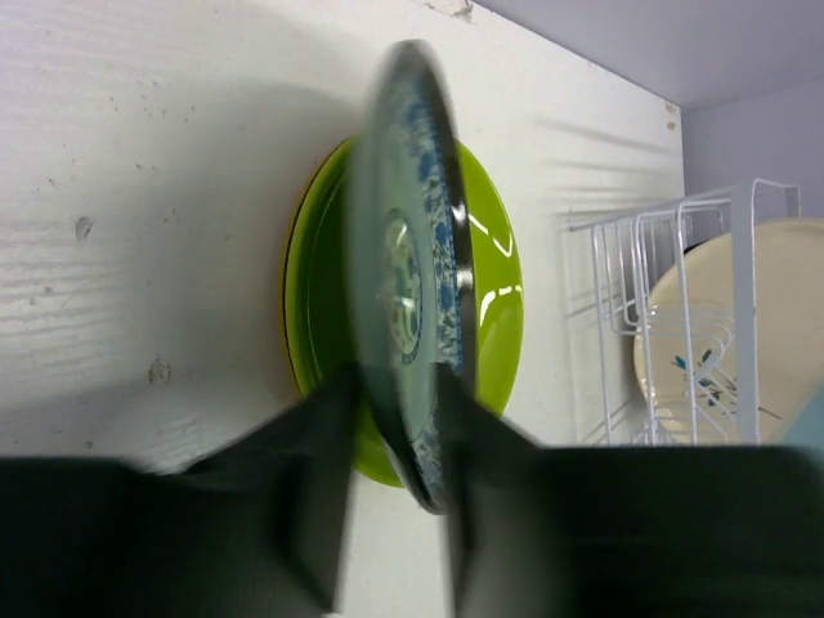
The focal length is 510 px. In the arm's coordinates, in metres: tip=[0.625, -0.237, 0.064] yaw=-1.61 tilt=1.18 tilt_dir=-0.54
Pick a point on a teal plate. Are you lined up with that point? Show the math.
Teal plate: pixel (410, 271)
Going straight down, the gripper lands at: (291, 366)
Error right in the picture ≈ -0.004 m
Error up in the picture ≈ 0.028 m
Picture right, in the arm's axes = (cos(yaw), sin(yaw)) = (cos(-1.61), sin(-1.61)) = (-0.039, -0.999)
Picture up, in the arm's axes = (-sin(yaw), cos(yaw)) = (0.999, -0.039)
Move = error right × picture right + error up × picture up = -0.004 × (-0.039, -0.999) + 0.028 × (0.999, -0.039) = (0.028, 0.003) m
New position = tip + move = (0.625, -0.237) + (0.028, 0.003) = (0.653, -0.234) m
Distance to move = √(0.028² + 0.003²) = 0.028 m
Lined up (within 0.02 m)? 0.028 ≥ 0.02, so no
